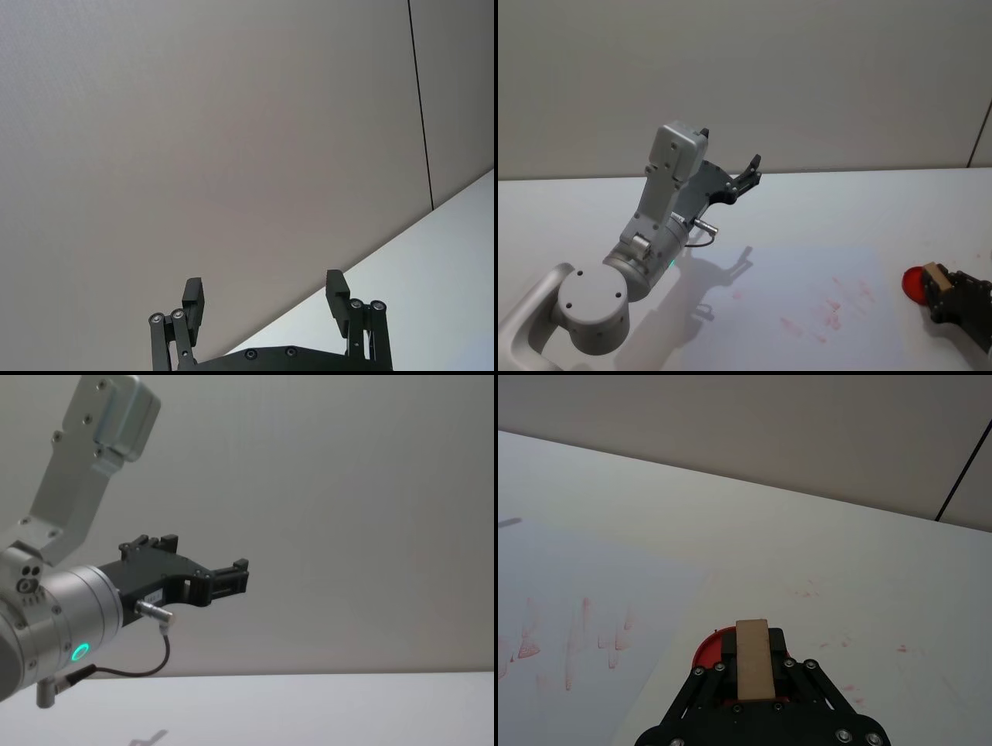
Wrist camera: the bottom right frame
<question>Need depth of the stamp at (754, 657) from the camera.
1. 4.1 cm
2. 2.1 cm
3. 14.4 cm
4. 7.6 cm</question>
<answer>3.</answer>
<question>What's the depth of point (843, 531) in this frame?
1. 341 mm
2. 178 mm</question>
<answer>1.</answer>
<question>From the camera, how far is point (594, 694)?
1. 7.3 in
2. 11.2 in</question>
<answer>1.</answer>
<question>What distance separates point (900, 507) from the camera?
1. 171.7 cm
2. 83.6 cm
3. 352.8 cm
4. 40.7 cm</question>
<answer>4.</answer>
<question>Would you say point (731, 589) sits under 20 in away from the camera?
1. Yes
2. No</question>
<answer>1.</answer>
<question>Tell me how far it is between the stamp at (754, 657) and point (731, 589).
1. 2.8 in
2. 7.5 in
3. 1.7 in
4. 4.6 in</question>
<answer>4.</answer>
